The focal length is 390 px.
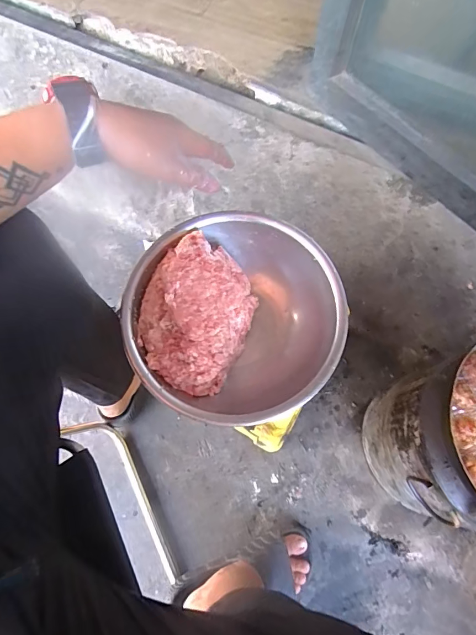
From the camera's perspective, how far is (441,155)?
757 mm

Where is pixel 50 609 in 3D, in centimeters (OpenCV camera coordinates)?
(-16.9, 26.3, 35.3)

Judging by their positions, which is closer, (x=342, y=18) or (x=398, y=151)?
(x=342, y=18)

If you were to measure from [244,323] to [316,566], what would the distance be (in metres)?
0.524

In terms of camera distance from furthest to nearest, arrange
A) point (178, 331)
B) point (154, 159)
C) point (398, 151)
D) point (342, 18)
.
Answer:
point (398, 151)
point (342, 18)
point (178, 331)
point (154, 159)

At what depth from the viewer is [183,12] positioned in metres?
1.060

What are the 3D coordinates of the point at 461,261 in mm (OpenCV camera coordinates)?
(488, -122, 853)

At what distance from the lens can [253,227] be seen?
2.006 feet

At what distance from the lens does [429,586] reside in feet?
2.437

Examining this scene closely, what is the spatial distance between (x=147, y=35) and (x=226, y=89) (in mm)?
266

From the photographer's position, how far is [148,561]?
744 mm

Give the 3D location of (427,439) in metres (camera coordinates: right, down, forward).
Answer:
(0.265, 0.172, 0.549)

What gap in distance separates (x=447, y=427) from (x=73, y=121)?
55.3 centimetres

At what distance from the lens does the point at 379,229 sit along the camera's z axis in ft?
2.923

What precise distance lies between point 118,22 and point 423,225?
3.267 feet

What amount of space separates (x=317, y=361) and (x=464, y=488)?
253mm

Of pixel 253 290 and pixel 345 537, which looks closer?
pixel 253 290

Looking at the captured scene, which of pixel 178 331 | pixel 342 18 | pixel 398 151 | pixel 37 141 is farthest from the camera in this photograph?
pixel 398 151

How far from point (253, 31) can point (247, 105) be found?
9.63 inches

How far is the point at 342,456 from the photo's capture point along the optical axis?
2.669ft

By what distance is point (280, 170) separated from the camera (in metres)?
0.936

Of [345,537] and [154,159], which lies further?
[345,537]

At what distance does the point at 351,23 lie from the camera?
2.368 feet
